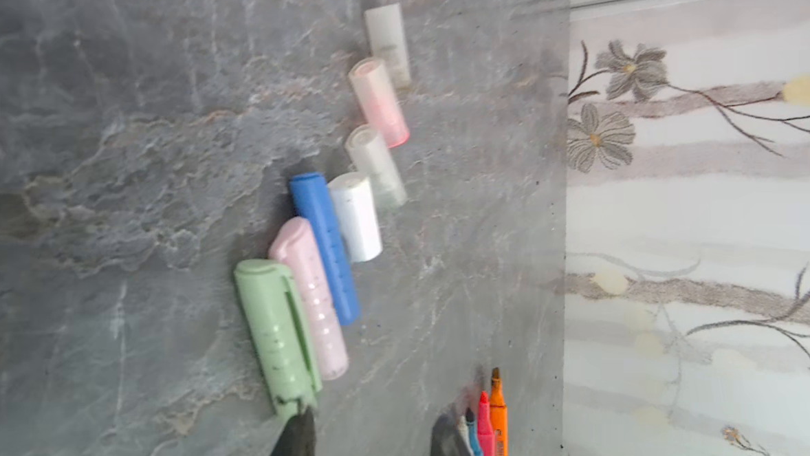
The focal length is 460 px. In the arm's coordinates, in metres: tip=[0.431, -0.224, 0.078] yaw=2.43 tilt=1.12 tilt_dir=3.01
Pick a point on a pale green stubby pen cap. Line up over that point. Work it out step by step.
Pale green stubby pen cap: at (276, 336)
Spot straight below the gripper: (180, 377)
Gap right in the image ≈ 0.025 m
Gap up in the image ≈ 0.006 m
Image right, in the arm's axes = (cos(yaw), sin(yaw)) = (cos(2.43), sin(2.43)) = (-0.757, 0.653)
Image up, in the arm's axes = (-sin(yaw), cos(yaw)) = (-0.653, -0.757)
Move = gap right × image right + gap up × image up = 0.025 × (-0.757, 0.653) + 0.006 × (-0.653, -0.757) = (-0.023, 0.012) m
Goal = tip + move = (0.431, -0.224) + (-0.023, 0.012) = (0.408, -0.212) m
Length of the move = √((-0.023)² + 0.012²) = 0.026 m
Lined up to begin with (within 0.02 m)? 0.026 ≥ 0.02, so no
